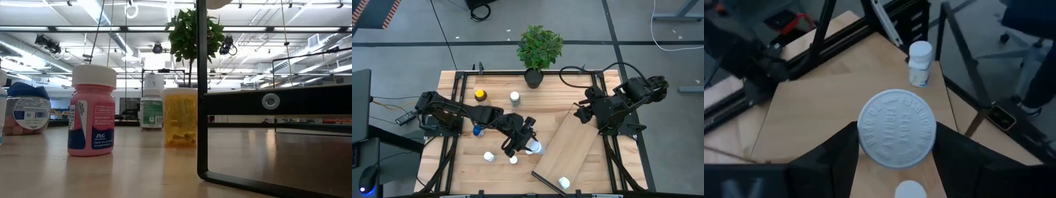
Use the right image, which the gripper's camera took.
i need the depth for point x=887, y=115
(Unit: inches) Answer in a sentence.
In this image, the depth of point x=887, y=115 is roughly 3.9 in.
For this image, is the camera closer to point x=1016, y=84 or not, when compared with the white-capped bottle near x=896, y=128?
No.
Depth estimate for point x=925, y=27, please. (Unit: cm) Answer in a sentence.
Looking through the camera, point x=925, y=27 is about 66.4 cm away.
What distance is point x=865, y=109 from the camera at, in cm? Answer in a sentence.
Measured from the camera, point x=865, y=109 is 10.0 cm away.
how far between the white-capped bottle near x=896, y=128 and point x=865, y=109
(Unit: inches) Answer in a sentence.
The distance from the white-capped bottle near x=896, y=128 to point x=865, y=109 is 0.8 in.
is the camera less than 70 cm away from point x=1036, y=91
No.
